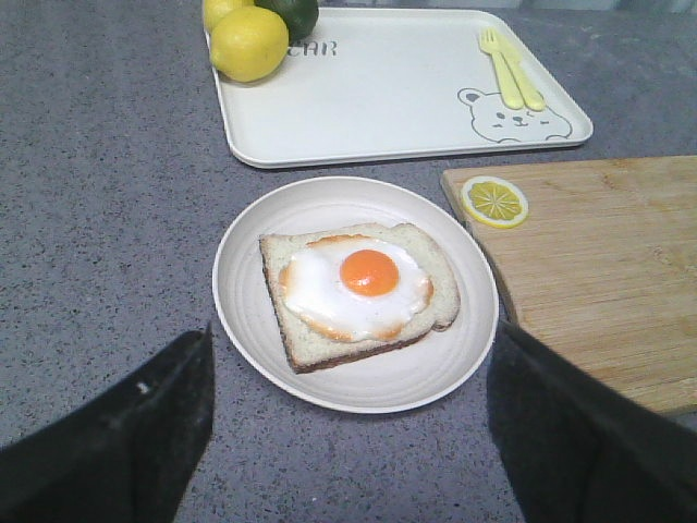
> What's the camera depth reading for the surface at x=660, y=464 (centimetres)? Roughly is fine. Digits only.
7
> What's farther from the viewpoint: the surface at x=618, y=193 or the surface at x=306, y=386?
surface at x=618, y=193
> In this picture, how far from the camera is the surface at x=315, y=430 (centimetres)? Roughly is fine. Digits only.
32
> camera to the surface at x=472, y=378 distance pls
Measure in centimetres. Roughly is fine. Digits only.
36
